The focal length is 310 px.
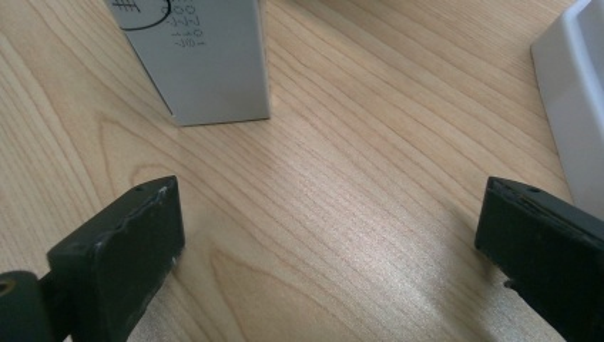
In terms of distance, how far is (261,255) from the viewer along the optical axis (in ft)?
0.316

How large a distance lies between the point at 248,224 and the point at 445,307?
64 millimetres

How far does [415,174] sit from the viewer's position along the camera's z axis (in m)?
0.108

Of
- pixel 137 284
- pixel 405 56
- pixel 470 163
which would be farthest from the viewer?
pixel 405 56

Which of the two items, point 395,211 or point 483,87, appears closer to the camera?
point 395,211

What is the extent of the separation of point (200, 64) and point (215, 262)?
6.0 cm

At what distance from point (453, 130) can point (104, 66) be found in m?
0.147

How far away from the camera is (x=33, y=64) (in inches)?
5.27

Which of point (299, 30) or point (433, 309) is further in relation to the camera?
point (299, 30)

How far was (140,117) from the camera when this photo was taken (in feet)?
0.395

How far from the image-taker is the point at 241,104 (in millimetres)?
110

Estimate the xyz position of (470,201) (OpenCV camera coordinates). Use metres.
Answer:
(0.057, 0.010, 0.104)

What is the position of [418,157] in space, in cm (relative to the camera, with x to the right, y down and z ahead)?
(4.2, -0.5, 11.1)

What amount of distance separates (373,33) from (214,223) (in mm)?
108

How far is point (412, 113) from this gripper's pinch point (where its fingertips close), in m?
0.046

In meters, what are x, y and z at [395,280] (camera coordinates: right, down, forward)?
(0.028, 0.033, 0.093)

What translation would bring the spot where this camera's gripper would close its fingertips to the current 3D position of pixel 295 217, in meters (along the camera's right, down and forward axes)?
(-0.011, 0.009, -0.010)

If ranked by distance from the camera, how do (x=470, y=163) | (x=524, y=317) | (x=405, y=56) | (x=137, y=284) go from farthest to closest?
(x=405, y=56)
(x=470, y=163)
(x=524, y=317)
(x=137, y=284)

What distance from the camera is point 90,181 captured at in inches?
4.26

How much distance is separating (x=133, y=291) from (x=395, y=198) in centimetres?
8.0

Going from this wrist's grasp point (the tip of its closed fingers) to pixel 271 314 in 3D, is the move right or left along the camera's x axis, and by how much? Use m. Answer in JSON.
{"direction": "left", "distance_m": 0.018}

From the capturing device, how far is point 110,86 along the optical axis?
5.03 inches

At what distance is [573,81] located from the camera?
0.357 feet

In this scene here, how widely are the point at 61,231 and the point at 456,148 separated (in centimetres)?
13.8

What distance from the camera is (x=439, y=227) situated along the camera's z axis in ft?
0.328

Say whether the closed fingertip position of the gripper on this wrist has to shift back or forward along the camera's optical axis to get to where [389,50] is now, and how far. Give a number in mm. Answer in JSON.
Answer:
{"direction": "forward", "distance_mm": 23}

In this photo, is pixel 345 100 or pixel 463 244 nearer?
pixel 463 244
